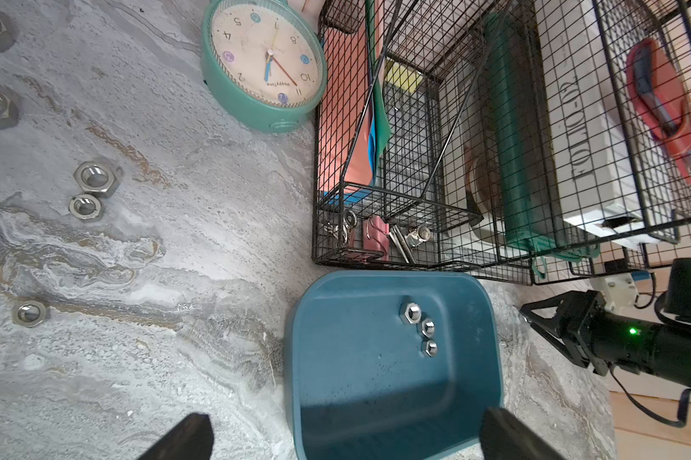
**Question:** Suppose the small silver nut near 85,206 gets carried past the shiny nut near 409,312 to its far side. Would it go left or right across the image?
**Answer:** Right

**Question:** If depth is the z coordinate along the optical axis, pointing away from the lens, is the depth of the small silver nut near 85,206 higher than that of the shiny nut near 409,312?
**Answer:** No

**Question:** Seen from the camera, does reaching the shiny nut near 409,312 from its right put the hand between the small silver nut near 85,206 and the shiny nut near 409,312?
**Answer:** No

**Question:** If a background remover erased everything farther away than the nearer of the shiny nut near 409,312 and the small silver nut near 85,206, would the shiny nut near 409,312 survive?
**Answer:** No

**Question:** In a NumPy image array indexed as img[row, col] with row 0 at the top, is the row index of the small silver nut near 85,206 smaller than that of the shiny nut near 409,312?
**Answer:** Yes

